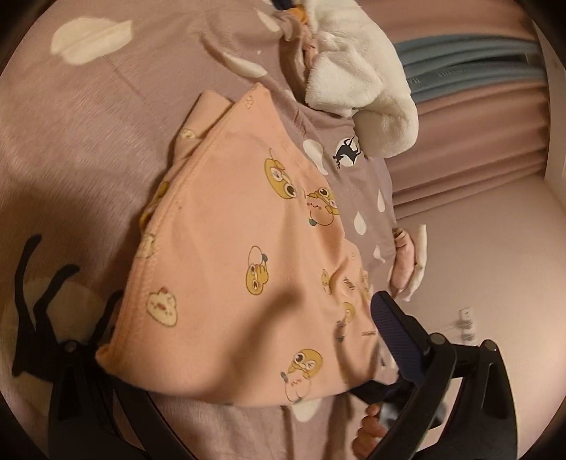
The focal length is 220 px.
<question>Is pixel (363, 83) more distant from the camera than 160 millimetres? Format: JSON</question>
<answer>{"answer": true}</answer>
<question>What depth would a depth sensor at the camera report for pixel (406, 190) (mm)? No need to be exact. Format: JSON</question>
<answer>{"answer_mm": 1373}</answer>
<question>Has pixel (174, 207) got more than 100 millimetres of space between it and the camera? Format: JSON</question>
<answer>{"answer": false}</answer>
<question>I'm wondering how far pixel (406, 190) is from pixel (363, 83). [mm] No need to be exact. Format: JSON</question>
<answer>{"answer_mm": 1265}</answer>
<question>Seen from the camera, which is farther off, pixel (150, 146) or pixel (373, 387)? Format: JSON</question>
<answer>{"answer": "pixel (373, 387)"}</answer>
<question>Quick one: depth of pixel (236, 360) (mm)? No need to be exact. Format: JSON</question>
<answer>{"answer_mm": 90}</answer>
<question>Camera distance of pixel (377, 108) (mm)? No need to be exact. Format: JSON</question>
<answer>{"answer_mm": 410}</answer>
